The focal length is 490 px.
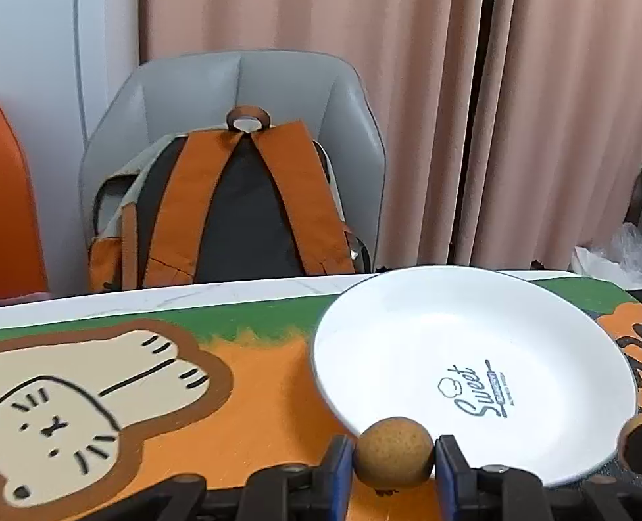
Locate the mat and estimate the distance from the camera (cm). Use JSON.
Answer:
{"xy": [244, 418], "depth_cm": 28.4}

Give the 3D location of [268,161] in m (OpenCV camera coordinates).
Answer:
(-0.073, -0.133, 0.651)

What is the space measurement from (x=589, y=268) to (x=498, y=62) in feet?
2.94

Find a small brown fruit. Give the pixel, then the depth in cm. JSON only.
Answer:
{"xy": [393, 453], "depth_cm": 12.8}

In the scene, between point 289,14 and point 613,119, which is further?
point 613,119

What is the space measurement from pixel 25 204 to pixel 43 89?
0.23m

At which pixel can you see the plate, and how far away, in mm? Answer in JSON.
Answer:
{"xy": [533, 313], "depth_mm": 335}

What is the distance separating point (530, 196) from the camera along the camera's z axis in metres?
1.62

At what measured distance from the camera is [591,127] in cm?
151.5

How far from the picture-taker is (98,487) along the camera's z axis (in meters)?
0.23

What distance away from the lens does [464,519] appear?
0.09 meters

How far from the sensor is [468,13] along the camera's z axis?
1261mm

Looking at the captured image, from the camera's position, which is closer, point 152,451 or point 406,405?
point 152,451

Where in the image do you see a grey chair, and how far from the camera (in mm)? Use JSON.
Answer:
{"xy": [244, 83], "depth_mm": 748}

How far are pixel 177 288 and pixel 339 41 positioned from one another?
1106 mm

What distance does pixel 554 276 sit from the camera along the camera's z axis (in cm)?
43.8

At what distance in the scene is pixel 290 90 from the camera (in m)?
0.72

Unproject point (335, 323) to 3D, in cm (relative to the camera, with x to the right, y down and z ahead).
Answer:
(0.9, 4.0, 30.8)

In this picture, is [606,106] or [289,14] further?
[606,106]

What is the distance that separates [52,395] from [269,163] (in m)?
0.43

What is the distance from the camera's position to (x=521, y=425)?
0.27 m
